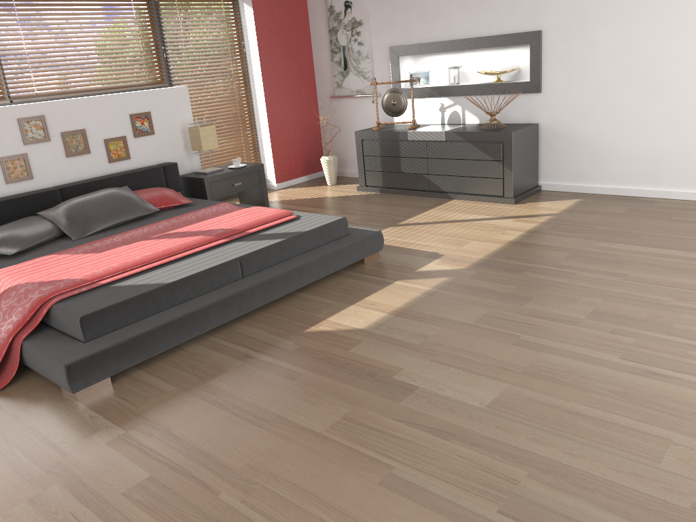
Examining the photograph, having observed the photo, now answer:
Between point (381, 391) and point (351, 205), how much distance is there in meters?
3.33

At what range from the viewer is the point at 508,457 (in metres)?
1.99

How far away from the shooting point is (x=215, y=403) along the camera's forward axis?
2492mm

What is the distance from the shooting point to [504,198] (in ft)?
16.8

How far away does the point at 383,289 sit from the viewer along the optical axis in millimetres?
3533

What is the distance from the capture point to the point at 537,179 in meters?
5.43

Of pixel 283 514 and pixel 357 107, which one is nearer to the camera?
pixel 283 514

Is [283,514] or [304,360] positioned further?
[304,360]

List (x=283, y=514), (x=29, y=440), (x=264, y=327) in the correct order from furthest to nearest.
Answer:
(x=264, y=327) → (x=29, y=440) → (x=283, y=514)

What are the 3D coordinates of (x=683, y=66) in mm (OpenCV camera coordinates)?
(2497, -1450, 4487)

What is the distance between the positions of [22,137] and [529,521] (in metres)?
4.43

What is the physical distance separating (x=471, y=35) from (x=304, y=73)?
2.04m

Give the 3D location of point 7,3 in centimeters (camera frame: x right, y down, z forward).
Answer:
(-260, -197, 461)

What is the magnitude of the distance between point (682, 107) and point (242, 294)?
11.9 ft

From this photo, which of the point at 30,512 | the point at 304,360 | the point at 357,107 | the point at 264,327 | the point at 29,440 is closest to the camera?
the point at 30,512

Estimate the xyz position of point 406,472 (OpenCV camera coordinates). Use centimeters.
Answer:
(19, 69, 197)

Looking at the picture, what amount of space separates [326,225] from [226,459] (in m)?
1.99

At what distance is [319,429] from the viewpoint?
2.25 meters

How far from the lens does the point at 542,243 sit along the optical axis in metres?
4.05

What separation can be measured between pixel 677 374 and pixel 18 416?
2.70 metres

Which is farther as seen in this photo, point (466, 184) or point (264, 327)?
point (466, 184)

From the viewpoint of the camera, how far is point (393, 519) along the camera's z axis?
1.77 m

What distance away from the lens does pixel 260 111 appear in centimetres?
648
